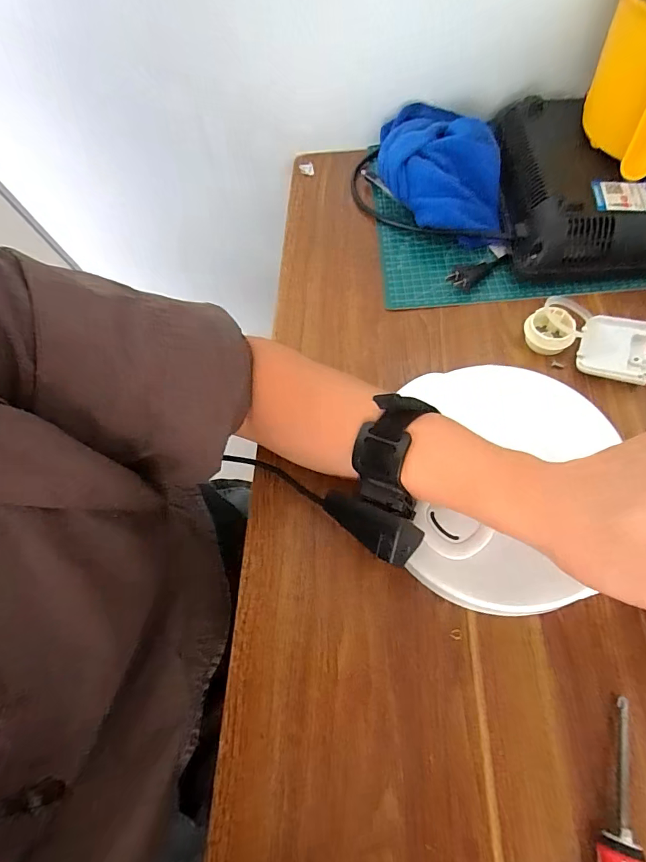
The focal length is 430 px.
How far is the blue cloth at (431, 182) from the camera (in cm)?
50.2
